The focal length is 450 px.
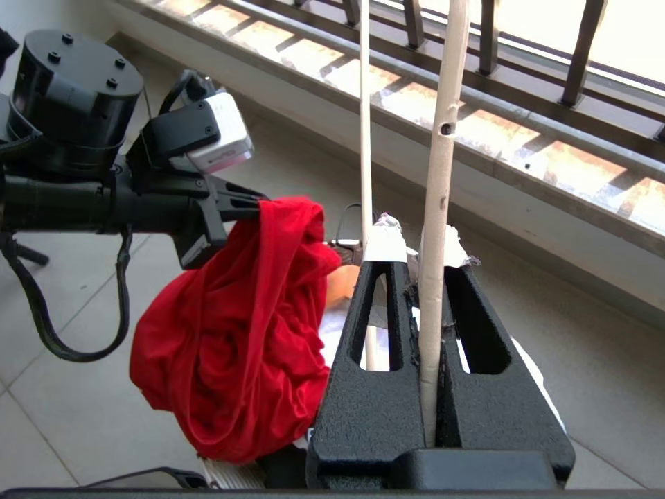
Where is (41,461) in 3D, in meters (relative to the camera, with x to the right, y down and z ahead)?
(-0.581, 0.425, 0.952)

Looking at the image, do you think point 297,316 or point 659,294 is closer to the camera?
point 297,316

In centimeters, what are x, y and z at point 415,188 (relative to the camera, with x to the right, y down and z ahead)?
(16.5, -12.1, 89.4)

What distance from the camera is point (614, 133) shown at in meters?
0.53

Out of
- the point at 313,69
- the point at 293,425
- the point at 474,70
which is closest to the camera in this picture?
the point at 293,425

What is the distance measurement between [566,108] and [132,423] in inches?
37.02

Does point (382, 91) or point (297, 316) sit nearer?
point (297, 316)

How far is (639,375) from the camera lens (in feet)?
2.25

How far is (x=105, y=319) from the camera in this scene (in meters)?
1.05

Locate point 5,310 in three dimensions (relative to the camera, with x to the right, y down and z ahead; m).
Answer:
(-0.780, 0.147, 1.148)

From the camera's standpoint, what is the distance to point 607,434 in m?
0.67

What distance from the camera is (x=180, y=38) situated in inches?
42.32

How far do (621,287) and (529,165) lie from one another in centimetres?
26.5

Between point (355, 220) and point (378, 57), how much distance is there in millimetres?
349

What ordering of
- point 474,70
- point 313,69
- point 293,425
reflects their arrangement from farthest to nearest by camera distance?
point 313,69, point 474,70, point 293,425

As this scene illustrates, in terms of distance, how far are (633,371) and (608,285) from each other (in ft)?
0.48

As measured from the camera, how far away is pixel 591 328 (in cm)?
74.0

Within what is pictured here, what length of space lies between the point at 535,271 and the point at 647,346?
216 mm

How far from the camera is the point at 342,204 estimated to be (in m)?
0.99

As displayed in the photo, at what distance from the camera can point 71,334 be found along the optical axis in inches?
41.85

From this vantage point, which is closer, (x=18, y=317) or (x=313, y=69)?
(x=313, y=69)

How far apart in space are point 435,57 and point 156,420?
0.83 m

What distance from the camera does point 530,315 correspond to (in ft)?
2.58
